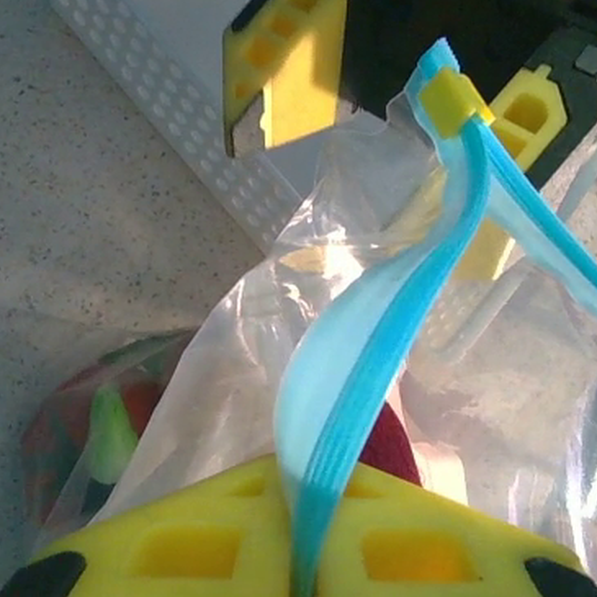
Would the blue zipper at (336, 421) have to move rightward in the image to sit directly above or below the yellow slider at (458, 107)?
yes

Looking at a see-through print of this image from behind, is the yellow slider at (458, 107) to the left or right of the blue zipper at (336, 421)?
left

